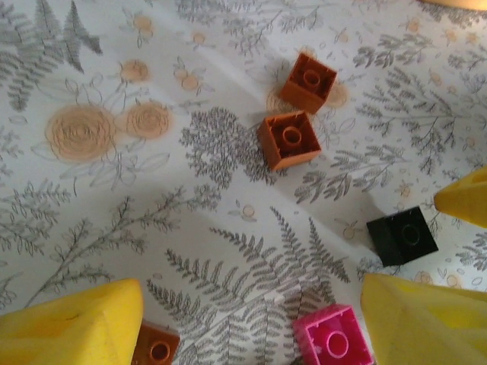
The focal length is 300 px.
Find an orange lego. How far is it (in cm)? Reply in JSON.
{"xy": [156, 352], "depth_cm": 14.0}
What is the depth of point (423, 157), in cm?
24.6
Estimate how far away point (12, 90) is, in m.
0.18
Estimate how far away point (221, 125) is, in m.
0.21
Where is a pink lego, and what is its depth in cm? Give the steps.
Position in the image: (335, 346)
Endpoints: (301, 351), (361, 331)
Size in the image = √((361 - 301)² + (351 - 331)²) = 63 px
True size ≈ 3.5 cm
Depth = focal length · true size / size in the image = 300 · 3.5 / 63 = 16.7 cm
